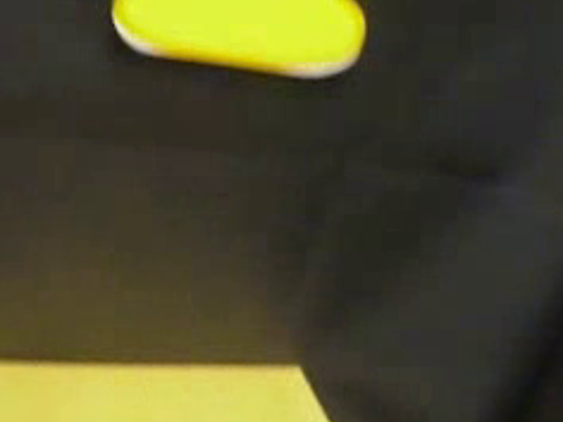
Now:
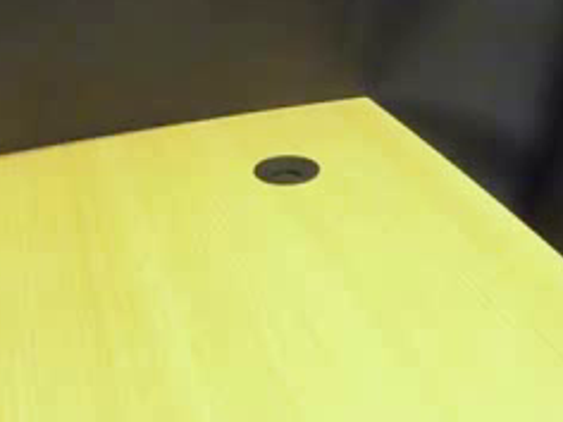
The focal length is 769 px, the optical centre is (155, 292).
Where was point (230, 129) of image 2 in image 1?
[127, 387]
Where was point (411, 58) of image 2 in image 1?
[358, 330]
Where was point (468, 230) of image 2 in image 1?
out of view
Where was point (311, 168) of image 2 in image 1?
out of view
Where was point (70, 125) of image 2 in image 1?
out of view
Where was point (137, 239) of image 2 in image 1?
out of view
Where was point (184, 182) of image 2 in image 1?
out of view
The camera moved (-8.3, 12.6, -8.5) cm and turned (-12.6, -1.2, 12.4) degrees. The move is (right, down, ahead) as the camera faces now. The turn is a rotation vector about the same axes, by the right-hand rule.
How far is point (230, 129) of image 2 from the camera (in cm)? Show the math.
Same point in image 1: (127, 387)
Lens distortion: too large to triangulate
Estimated depth ≈ 71.6 cm
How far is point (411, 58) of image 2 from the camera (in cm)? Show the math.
Same point in image 1: (358, 330)
Lens distortion: too large to triangulate
Estimated depth ≈ 72.0 cm
